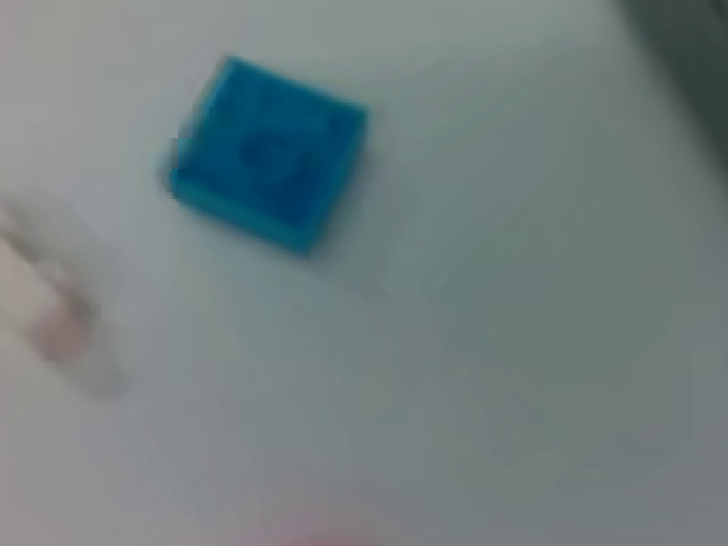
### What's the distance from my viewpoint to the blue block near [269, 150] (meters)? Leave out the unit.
0.229

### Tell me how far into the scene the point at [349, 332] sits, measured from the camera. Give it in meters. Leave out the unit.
0.225

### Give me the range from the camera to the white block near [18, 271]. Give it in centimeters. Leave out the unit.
22.2

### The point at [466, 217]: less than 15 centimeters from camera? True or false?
false

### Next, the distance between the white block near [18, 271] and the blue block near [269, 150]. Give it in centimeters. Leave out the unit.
5.2

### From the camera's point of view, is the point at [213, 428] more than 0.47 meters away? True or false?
false

